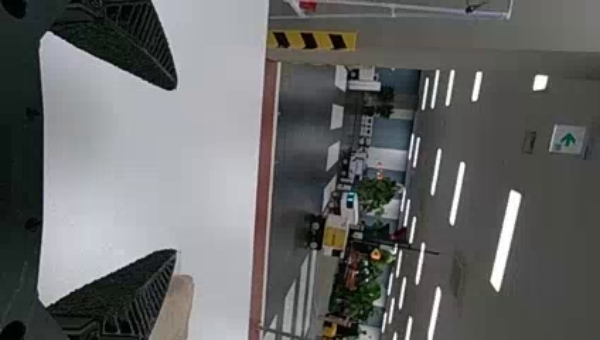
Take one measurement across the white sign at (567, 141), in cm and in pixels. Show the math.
True size ≈ 22.9 cm
Opposite edges: (567, 154), (569, 126)
Size in pixels = √((569 − 567)² + (154 − 126)²) = 28 px
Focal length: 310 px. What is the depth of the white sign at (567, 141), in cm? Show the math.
Depth = focal length × true size / size in pixels = 310 × 22.9 / 28 = 253.5 cm
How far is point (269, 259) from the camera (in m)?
3.60
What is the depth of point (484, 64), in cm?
211.2
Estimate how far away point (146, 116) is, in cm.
27.5
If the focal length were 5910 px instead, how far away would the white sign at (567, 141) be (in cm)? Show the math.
Depth = focal length × true size / size in pixels = 5910 × 22.9 / 28 = 4833.5 cm
